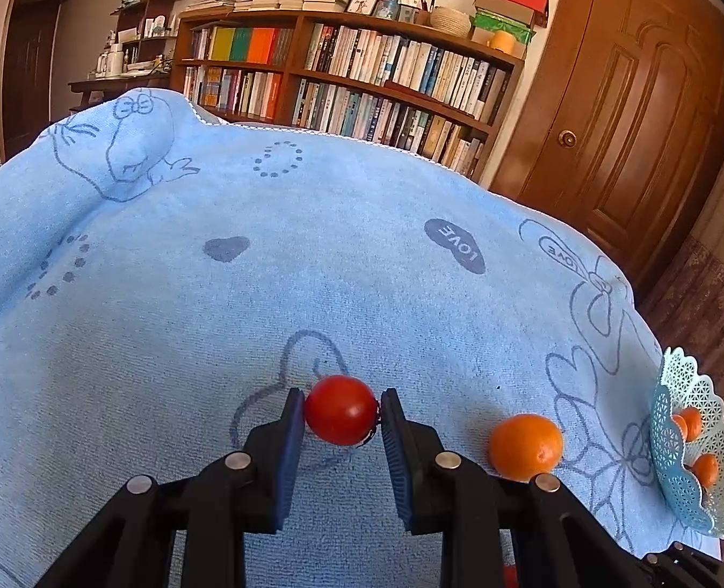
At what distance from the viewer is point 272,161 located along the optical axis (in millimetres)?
323

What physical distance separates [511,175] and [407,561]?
4.331 ft

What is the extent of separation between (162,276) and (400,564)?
198 mm

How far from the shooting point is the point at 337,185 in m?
0.322

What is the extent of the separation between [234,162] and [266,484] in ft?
1.054

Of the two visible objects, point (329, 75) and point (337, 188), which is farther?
point (329, 75)

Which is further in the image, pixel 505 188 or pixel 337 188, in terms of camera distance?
pixel 505 188

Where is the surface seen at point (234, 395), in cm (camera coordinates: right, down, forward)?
(-5.8, 4.6, 13.8)

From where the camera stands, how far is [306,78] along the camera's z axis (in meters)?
1.113

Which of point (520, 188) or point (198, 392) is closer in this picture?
point (198, 392)

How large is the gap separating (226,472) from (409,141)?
47.45 inches

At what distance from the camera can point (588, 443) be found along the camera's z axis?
175 mm

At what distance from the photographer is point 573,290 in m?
0.327

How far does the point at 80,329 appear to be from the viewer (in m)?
0.127

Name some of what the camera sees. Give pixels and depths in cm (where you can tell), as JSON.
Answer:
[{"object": "bookshelf", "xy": [344, 72], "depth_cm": 105.1}, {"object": "blue towel", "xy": [183, 314], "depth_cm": 16.0}, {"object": "lace basket", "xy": [666, 427]}, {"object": "red tomato", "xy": [341, 409], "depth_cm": 11.1}]

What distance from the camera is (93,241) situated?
0.166m

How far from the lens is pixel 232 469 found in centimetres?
6.9

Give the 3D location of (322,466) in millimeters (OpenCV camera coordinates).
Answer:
(-16, 74, 128)
